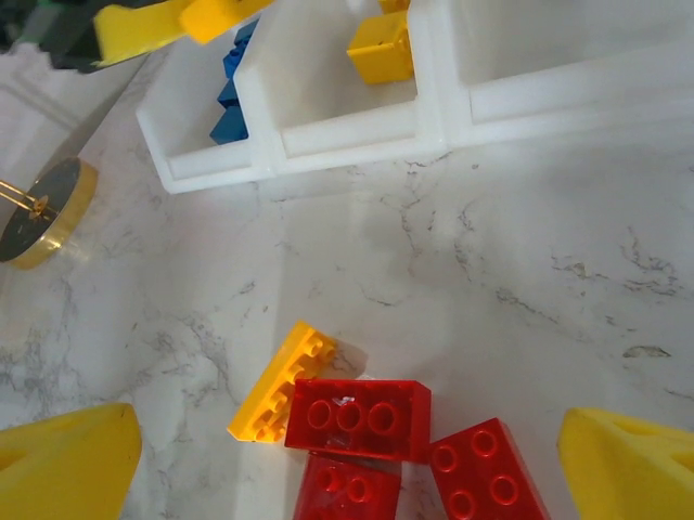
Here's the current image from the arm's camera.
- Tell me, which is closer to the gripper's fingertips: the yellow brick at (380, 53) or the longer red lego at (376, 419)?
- the longer red lego
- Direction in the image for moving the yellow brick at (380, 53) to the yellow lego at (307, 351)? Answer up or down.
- down
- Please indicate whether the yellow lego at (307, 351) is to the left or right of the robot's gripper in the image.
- left
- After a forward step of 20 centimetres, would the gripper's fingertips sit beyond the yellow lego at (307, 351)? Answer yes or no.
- yes
